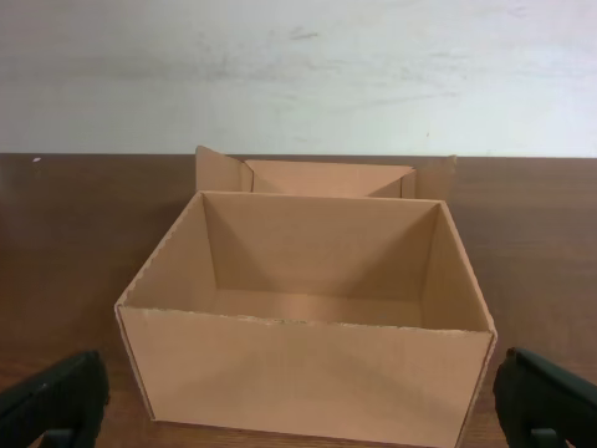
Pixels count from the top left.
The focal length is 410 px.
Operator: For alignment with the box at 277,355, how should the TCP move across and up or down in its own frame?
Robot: 0.6in left and 3.4in down
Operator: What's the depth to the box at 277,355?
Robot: 8.5in
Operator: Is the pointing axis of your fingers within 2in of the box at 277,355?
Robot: no
